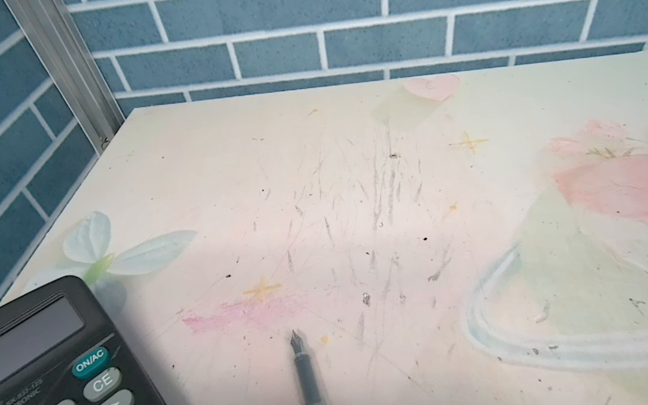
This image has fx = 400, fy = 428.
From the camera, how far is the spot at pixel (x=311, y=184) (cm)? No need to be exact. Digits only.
32

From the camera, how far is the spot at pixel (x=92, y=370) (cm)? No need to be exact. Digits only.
19

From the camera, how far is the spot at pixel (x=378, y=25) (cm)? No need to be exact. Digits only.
40

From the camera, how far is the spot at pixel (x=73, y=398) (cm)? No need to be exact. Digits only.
19

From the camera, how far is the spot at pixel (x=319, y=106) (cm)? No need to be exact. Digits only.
40

